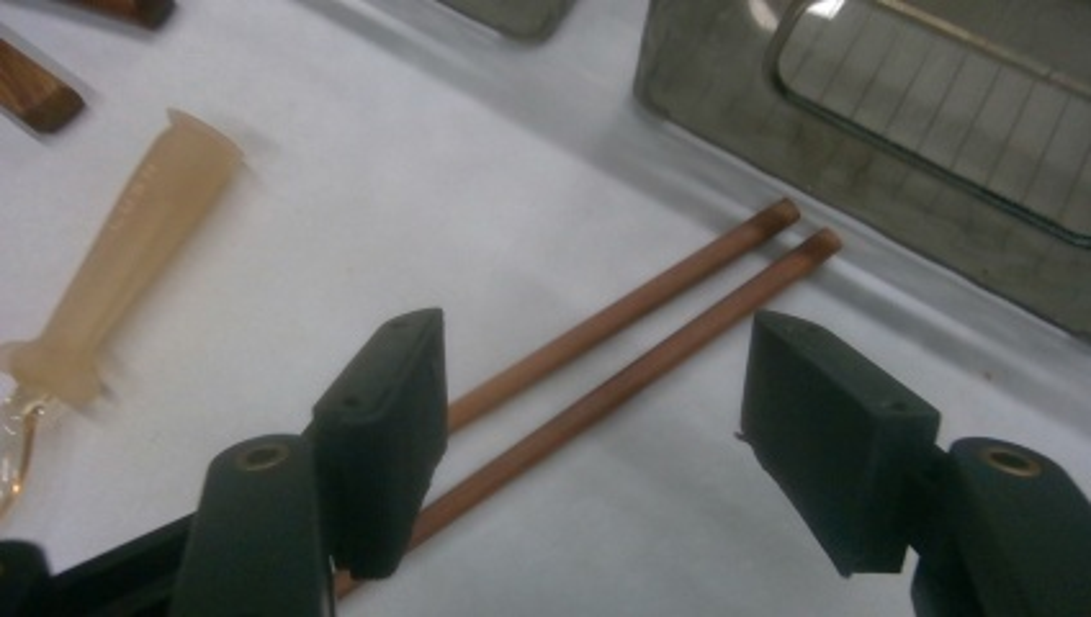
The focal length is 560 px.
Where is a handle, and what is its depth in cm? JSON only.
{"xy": [178, 178], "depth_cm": 14.4}
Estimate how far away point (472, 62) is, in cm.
17.4
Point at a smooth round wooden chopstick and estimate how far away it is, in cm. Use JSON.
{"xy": [762, 224], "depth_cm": 15.5}
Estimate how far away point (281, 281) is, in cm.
15.4
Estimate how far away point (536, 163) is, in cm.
16.4
